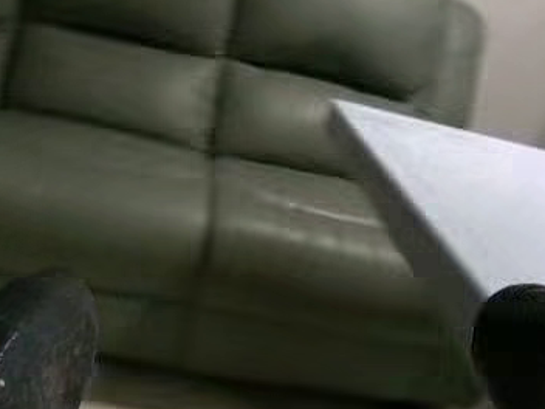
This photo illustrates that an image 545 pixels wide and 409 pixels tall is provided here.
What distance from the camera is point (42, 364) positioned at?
0.074m

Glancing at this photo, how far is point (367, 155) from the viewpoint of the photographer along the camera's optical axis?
708 mm

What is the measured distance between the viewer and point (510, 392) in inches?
3.68

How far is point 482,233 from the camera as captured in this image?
0.537 metres

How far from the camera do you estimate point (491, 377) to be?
99mm

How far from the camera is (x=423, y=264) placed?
1.659ft

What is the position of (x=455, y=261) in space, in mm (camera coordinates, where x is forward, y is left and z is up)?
(463, -133, -41)

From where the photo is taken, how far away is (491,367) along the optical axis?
3.90 inches

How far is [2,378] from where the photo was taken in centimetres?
6.5

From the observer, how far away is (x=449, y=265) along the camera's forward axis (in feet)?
1.527

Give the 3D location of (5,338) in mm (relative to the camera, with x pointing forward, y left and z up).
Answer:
(71, 31, -15)
